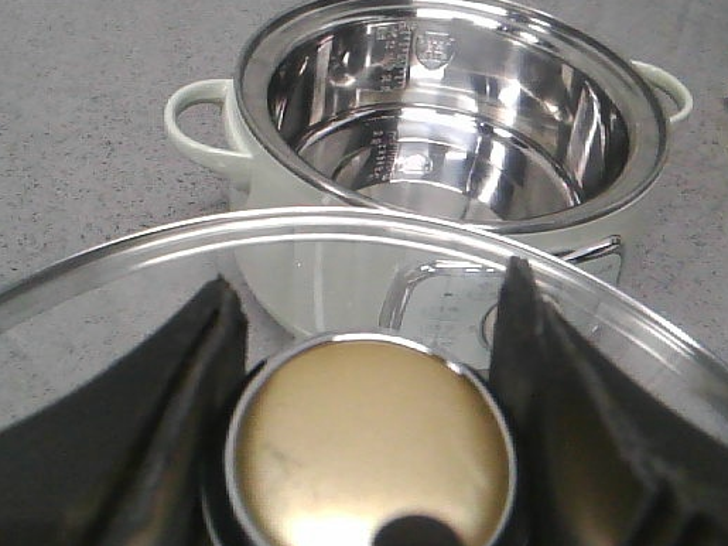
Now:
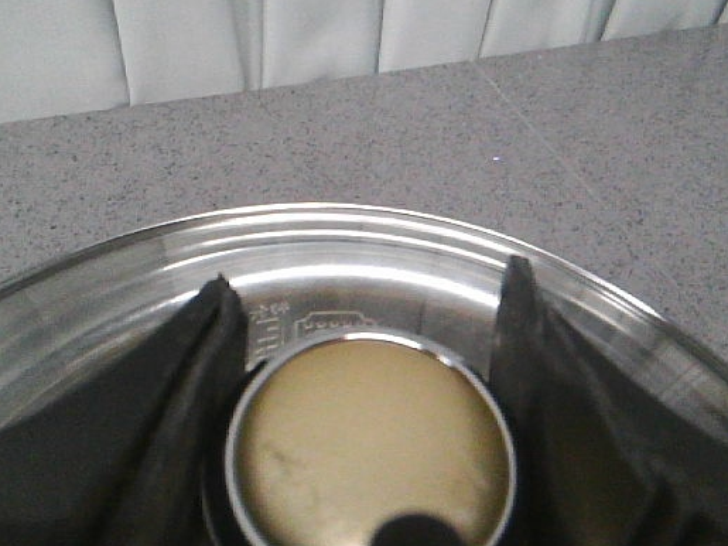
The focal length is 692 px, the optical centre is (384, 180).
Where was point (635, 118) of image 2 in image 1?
[623, 25]
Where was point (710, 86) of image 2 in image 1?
[683, 12]
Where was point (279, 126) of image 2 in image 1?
hidden
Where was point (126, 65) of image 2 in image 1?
out of view
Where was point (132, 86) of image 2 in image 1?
out of view
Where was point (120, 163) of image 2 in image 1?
hidden
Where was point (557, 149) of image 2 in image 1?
hidden
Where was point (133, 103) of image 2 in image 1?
out of view
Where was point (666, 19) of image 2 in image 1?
out of view
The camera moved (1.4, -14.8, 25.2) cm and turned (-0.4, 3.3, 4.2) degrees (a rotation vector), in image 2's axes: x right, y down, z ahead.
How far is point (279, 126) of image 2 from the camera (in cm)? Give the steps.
Match in image 1: hidden, so can't triangulate
Depth: about 49.2 cm
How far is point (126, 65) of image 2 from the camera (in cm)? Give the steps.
Match in image 1: out of view, so can't triangulate
Depth: about 46.9 cm
